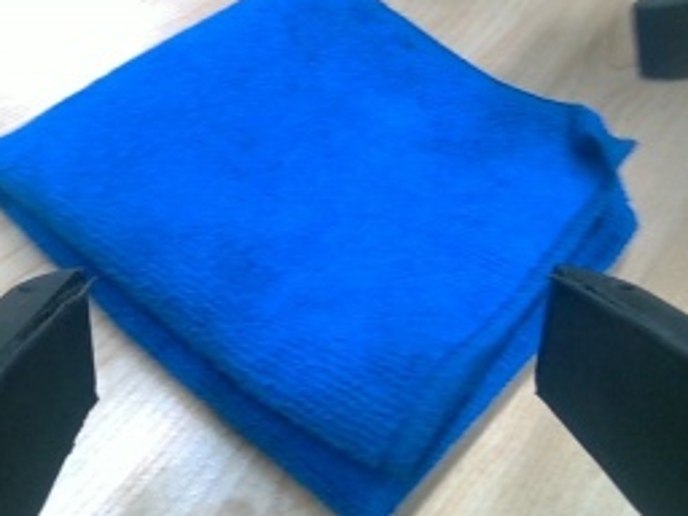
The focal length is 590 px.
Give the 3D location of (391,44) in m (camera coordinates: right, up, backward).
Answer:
(0.016, 0.075, -0.211)

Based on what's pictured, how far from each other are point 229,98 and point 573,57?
157 millimetres

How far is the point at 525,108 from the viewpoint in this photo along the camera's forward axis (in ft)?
0.673

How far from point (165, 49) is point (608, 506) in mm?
180

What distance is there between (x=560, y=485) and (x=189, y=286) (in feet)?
0.335

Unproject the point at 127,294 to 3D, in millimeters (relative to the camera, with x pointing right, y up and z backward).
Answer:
(-54, -9, -139)

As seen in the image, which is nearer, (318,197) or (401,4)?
(318,197)

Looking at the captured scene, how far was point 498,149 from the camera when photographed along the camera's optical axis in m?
0.193

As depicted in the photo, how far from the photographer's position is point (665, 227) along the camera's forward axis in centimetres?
21.1

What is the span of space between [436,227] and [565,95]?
110mm

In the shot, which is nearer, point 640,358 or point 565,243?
point 640,358

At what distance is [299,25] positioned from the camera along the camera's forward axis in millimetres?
205

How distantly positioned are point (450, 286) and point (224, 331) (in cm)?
6.1

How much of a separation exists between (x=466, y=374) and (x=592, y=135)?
97 mm

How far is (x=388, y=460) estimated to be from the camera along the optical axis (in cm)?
12.4

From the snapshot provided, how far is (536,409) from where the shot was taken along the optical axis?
160 mm

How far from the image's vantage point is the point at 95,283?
146 millimetres

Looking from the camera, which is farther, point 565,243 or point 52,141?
point 565,243

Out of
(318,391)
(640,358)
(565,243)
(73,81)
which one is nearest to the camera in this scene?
(640,358)

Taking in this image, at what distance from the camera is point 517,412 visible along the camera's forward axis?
159 millimetres

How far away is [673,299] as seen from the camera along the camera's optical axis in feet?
0.631

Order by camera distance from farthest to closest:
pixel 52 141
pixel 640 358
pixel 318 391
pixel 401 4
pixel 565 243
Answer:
pixel 401 4, pixel 565 243, pixel 52 141, pixel 318 391, pixel 640 358

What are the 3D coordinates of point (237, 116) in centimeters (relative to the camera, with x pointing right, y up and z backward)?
(-3.3, 4.4, -17.9)
